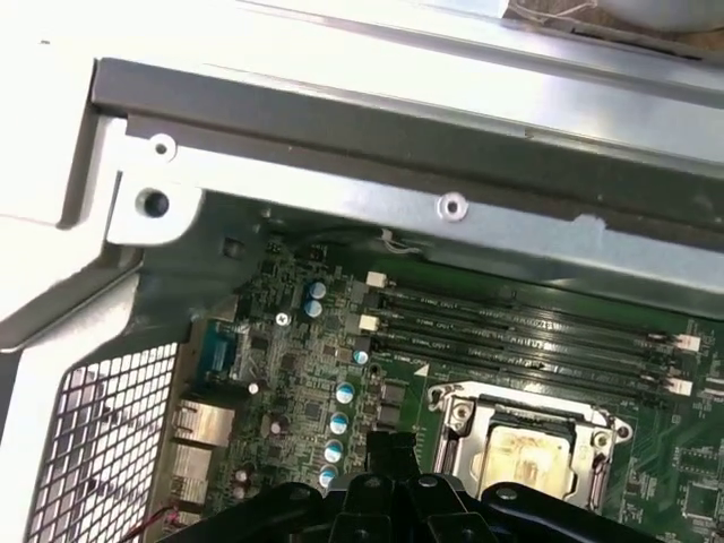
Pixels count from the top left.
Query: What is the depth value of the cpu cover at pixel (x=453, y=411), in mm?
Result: The distance from the camera to the cpu cover at pixel (x=453, y=411) is 216mm.
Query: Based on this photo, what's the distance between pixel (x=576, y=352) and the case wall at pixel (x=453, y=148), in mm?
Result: Taking depth into account, pixel (x=576, y=352) and the case wall at pixel (x=453, y=148) are 182mm apart.
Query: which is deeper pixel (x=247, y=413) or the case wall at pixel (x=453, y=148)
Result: Given pixel (x=247, y=413) and the case wall at pixel (x=453, y=148), the farther one from the lens is pixel (x=247, y=413).
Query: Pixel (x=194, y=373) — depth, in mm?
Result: Along the camera's viewing axis, pixel (x=194, y=373) is 207mm out.
